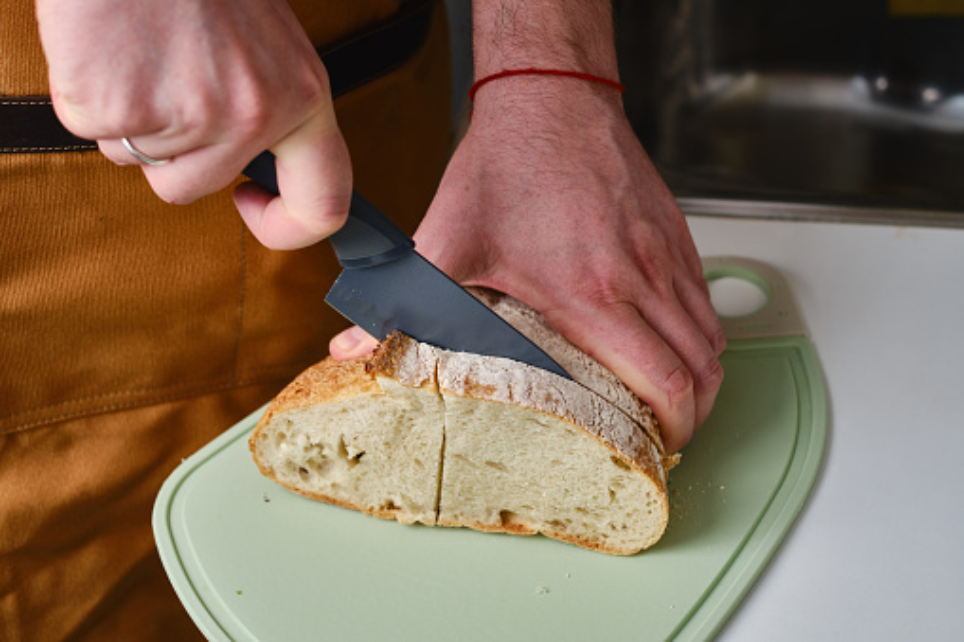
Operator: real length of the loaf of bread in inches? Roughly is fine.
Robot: 6 inches
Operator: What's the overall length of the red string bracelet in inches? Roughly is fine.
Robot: 3 inches
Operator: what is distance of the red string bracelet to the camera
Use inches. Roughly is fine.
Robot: 25 inches
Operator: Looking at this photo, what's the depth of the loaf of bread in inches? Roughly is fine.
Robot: 22 inches
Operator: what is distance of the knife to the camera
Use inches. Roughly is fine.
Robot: 21 inches
